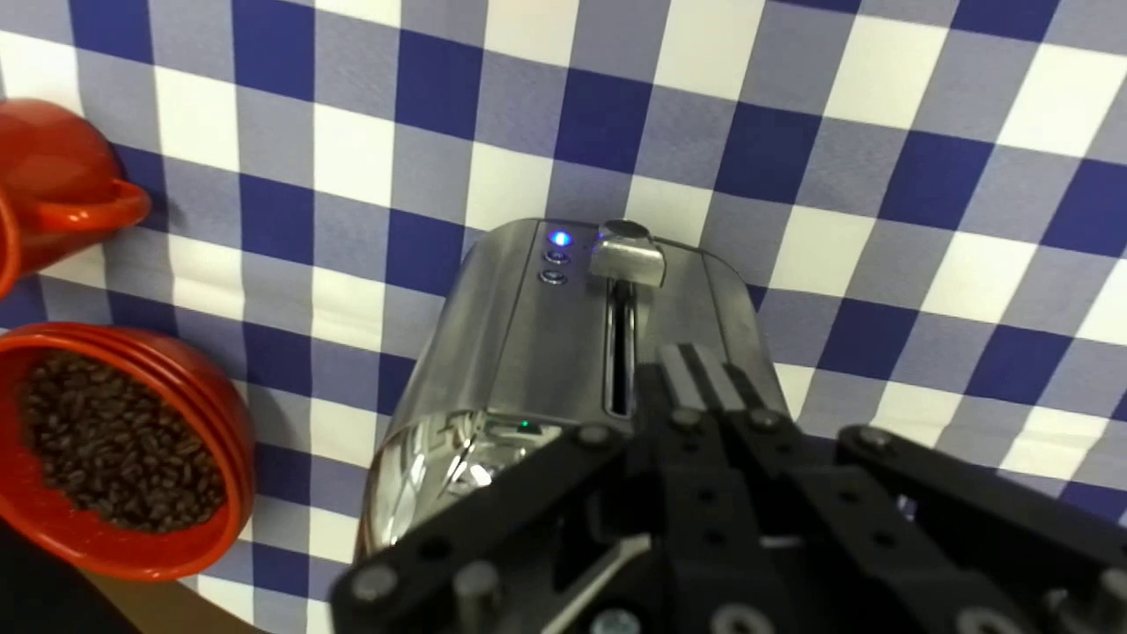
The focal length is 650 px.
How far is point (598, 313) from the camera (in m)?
0.25
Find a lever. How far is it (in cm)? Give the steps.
Pixel: (629, 262)
Edges: (595, 245), (665, 258)
Size in the image = sqrt((665 - 595)^2 + (258 - 245)^2) = 71 px
Physical size ≈ 3.0 cm
Distance from the camera = focal length * physical size / size in the image = 650 * 3.0 / 71 = 27.5 cm
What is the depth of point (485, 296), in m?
0.26
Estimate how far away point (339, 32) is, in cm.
30.6
